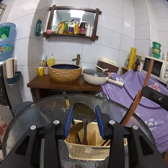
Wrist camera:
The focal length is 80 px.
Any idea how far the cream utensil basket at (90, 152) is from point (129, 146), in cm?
Approximately 14.3 centimetres.
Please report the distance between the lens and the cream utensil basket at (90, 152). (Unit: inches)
It's about 5.5 inches away.
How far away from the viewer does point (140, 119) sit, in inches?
About 15.3 inches from the camera.
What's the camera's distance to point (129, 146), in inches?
Close to 1.9 inches.
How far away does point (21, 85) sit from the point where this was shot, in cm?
It's roughly 72.6 centimetres from the lens.
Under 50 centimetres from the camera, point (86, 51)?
No.
